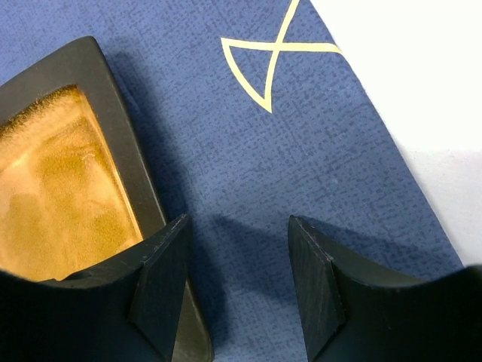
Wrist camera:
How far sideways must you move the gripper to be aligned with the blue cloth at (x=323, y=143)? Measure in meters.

The arm's lateral step to align the jaws with the blue cloth at (x=323, y=143) is 0.040 meters right.

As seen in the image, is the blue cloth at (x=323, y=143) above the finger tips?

Yes.

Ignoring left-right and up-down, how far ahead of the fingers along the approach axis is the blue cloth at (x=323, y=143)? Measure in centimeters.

To be level with the blue cloth at (x=323, y=143), the gripper must still advance 2.4 centimeters.

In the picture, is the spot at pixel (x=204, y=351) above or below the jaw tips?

The spot at pixel (x=204, y=351) appears below the jaw tips in the picture.

